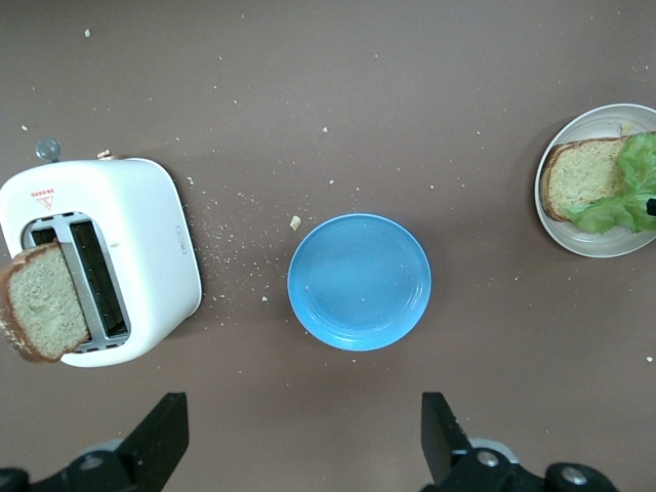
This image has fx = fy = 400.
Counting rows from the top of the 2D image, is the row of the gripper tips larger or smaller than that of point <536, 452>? The row number is smaller for the gripper tips.
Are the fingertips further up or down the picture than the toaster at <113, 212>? In the picture, the fingertips appear further down.
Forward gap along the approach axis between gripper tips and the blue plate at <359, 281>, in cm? 40.0 centimeters ahead.
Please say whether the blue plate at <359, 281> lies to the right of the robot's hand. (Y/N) Y
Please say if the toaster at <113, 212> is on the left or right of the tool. It's left for the toaster at <113, 212>.
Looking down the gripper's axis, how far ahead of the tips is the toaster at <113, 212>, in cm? It's 24.1 centimeters.
